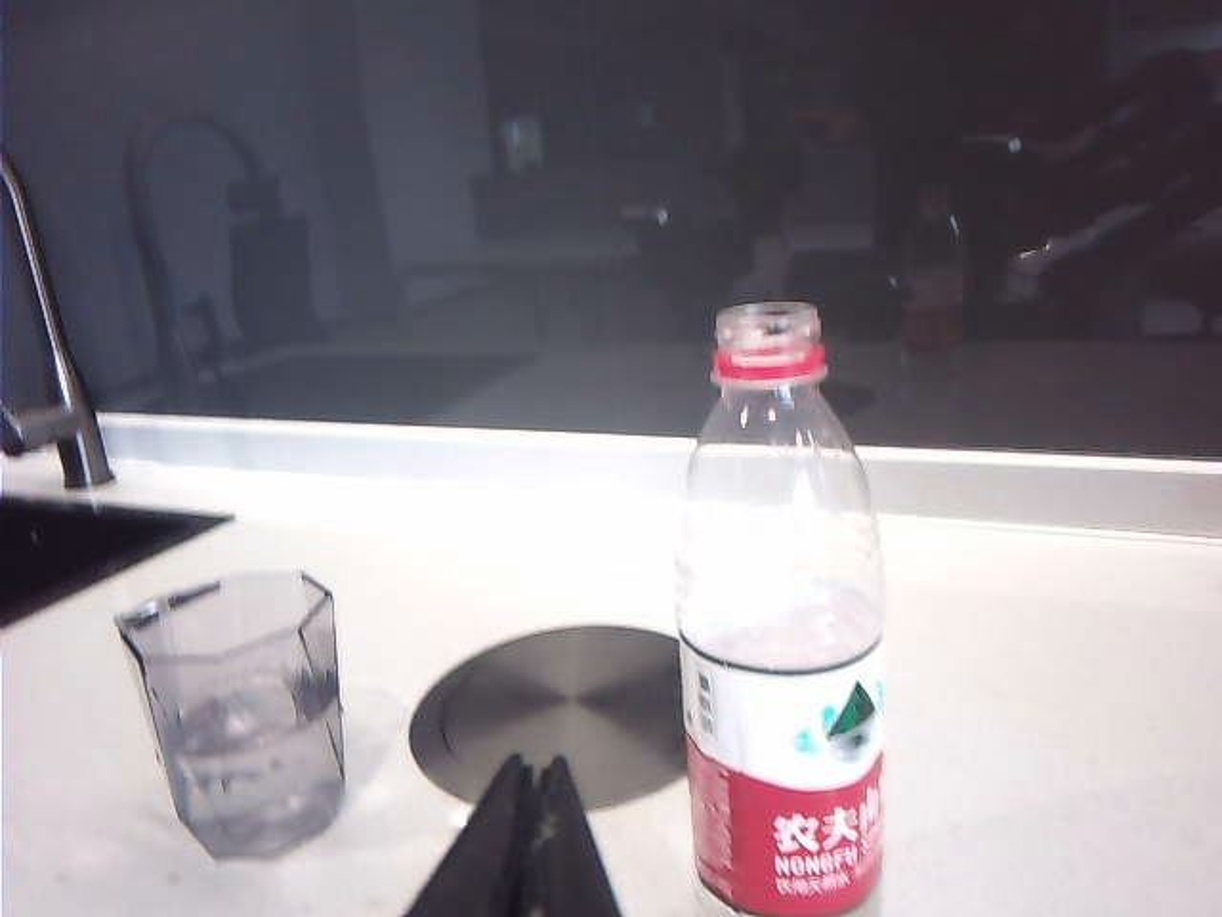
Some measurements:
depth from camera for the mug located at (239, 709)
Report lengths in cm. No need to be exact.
34

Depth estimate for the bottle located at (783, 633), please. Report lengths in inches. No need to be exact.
10

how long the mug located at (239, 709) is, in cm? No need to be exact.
12

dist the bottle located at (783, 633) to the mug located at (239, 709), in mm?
220

